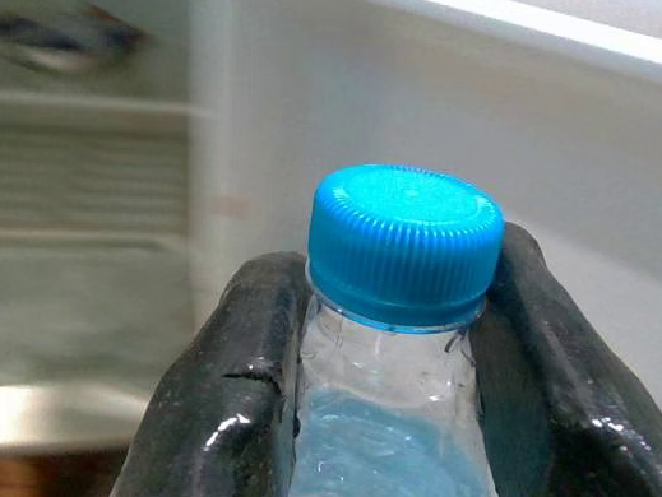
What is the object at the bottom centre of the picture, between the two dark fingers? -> A clear plastic bottle with a blue cap
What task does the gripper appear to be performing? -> Holding a bottle near an open refrigerator
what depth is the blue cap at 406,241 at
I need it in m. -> 0.067 m
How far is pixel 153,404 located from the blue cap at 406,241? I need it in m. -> 0.037 m
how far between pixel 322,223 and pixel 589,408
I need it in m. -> 0.041 m
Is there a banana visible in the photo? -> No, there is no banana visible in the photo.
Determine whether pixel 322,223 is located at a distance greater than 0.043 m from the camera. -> yes
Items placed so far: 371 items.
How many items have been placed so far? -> 371 items
